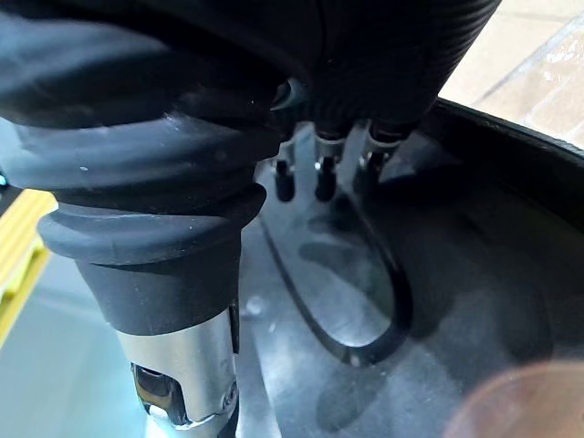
**As seen in the photo, which lies farther from the camera: the point at <101, 26> or the point at <545, 394>?**
The point at <545, 394>

**Now find how far the point at <545, 394> is from the point at <240, 120>. I need it in cm.**
11.2 cm

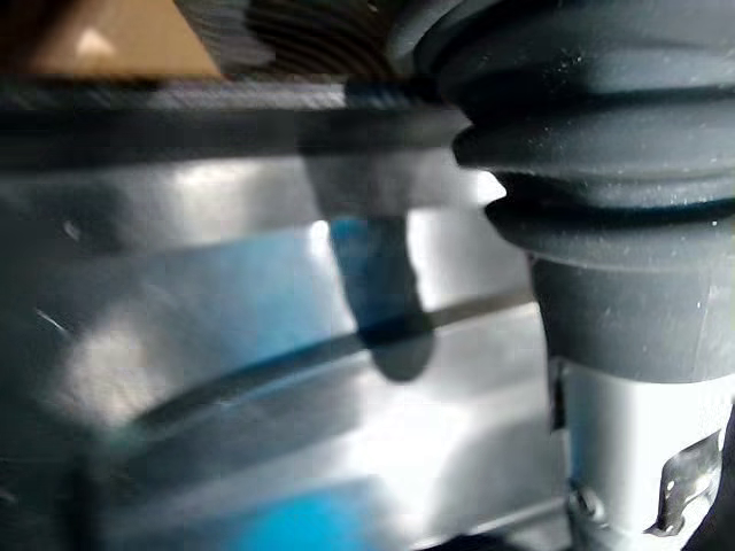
**As seen in the photo, which lies farther from the camera: the point at <45, 161> or the point at <691, 480>?**
The point at <45, 161>

**Now find how far the point at <32, 132> is from the point at <26, 102>. I need it in cm.**
0.7 cm

